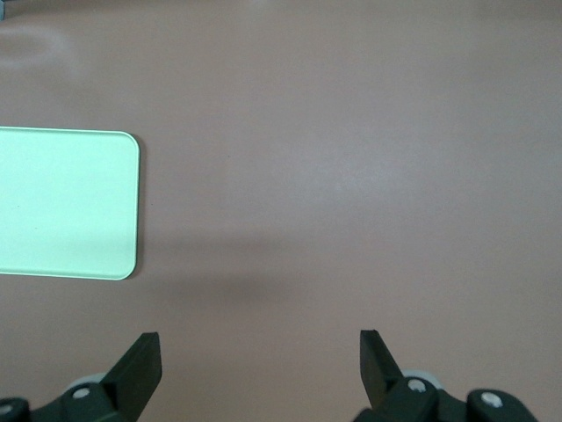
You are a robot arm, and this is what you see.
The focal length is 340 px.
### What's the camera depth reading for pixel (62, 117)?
Approx. 611 millimetres

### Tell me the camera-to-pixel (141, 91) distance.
Approx. 604 millimetres

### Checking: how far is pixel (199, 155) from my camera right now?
Approx. 604 millimetres

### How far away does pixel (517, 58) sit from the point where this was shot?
Approx. 579 millimetres

